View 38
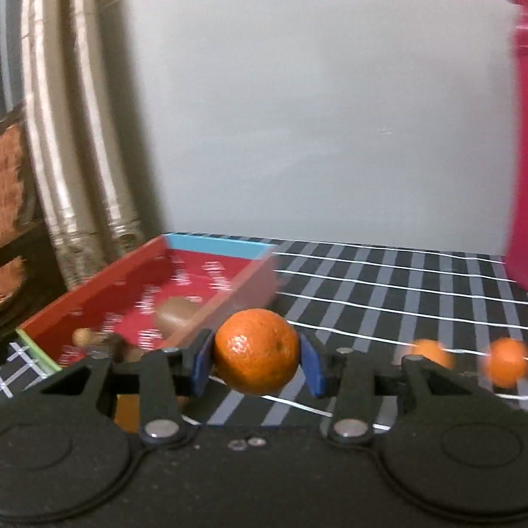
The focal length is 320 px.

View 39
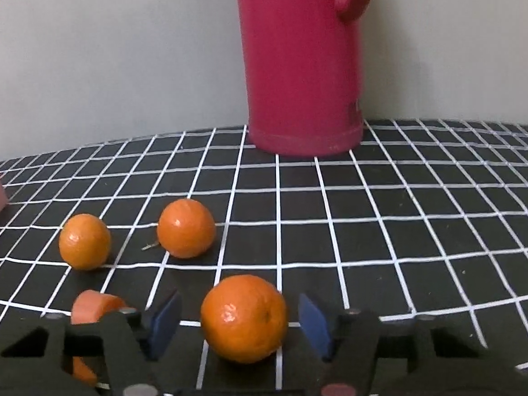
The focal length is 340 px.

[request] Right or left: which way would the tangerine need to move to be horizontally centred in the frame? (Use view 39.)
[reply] Right.
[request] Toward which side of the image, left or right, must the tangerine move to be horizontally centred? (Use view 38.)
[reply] Left.
